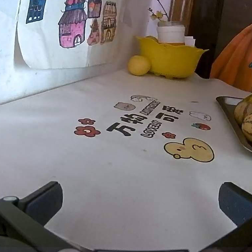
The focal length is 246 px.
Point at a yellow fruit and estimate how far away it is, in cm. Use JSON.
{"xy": [139, 65], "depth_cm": 63.8}
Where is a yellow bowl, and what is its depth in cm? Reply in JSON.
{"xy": [171, 59], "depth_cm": 64.3}
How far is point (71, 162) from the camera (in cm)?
22.1
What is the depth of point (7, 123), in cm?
26.0
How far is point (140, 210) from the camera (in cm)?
17.8
